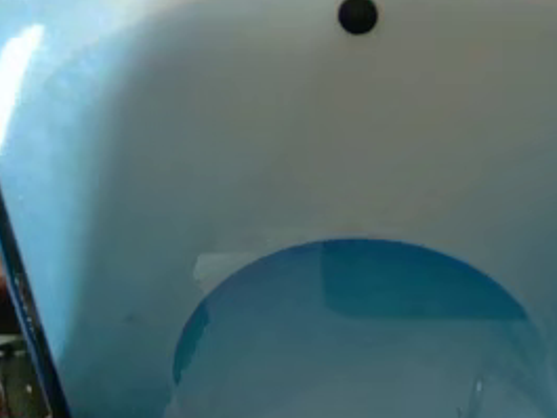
Q1. How far does the camera sit from point (19, 45)?
a) 0.040m
b) 0.182m
c) 0.110m
d) 0.066m
A1. d)

Q2. From this vantage point, how far off is point (307, 51)?
a) 0.063m
b) 0.105m
A2. a)

Q3. So how far away from us is point (307, 311) in this picture?
a) 0.114m
b) 0.052m
c) 0.077m
d) 0.035m
A3. c)

Q4. How far does point (335, 202) lie from the point of view of this shot?
a) 0.015m
b) 0.070m
c) 0.032m
A4. b)

Q5. I want to know how far point (307, 51) is from point (335, 202).
A5. 0.016m

Q6. How far does point (230, 374) sit from point (291, 414)?
A6. 0.009m

Q7. What's the straight distance from point (150, 87) over to point (19, 45)?
A7. 0.012m

